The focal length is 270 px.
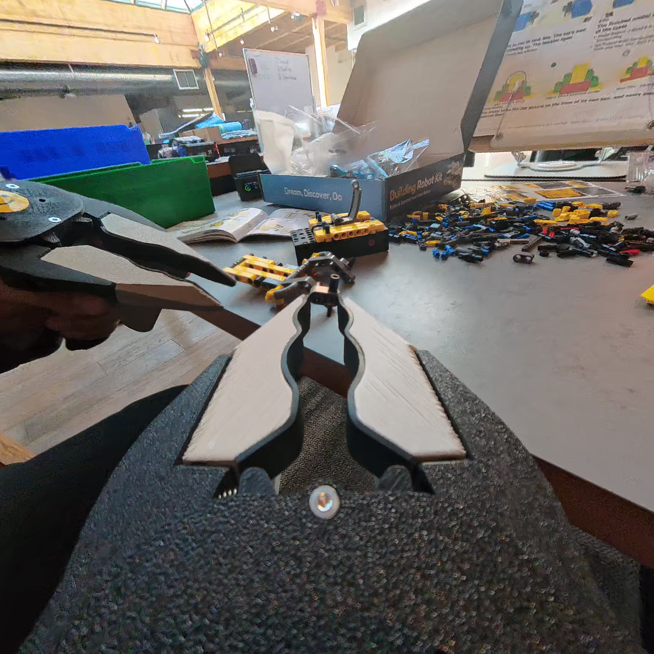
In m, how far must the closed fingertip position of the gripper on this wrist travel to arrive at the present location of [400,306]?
0.088

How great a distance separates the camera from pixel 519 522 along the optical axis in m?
0.053

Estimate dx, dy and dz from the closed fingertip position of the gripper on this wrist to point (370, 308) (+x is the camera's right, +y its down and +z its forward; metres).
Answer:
(0.035, -0.001, 0.067)

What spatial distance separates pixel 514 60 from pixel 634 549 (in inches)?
27.30

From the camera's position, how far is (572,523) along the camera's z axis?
0.382 ft

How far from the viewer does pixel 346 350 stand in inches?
4.30

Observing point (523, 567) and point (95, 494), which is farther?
point (95, 494)

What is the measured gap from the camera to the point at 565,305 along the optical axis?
0.196 metres

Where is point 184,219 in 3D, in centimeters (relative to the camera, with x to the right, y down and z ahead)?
(-28.0, -21.1, 53.8)

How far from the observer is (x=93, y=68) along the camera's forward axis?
4.763 meters

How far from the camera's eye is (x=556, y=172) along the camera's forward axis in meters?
0.530

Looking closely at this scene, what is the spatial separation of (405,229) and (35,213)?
0.340 m

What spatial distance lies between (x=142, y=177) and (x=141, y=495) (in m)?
0.557

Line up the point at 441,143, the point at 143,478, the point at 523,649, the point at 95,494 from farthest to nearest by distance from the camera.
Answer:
1. the point at 441,143
2. the point at 95,494
3. the point at 143,478
4. the point at 523,649

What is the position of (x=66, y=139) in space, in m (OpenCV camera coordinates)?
(-0.571, -0.410, 0.601)

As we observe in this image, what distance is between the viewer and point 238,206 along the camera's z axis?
1.984 feet

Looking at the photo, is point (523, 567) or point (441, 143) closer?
point (523, 567)

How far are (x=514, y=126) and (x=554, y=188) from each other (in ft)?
0.441

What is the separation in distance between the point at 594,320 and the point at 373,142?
604mm

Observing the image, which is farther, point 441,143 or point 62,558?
point 441,143

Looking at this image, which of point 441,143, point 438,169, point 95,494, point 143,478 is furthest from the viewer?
point 441,143

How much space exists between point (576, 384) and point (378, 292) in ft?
0.466

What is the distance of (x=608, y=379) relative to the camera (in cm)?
14.2

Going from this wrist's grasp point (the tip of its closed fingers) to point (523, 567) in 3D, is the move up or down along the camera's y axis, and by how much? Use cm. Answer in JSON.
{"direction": "down", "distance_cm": 5.2}

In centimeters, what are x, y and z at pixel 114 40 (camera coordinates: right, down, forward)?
(-371.1, -500.1, 478.7)

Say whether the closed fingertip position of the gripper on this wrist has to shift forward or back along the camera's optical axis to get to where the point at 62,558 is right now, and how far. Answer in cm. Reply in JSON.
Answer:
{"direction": "forward", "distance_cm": 4.0}

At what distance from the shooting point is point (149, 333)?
4.912 ft
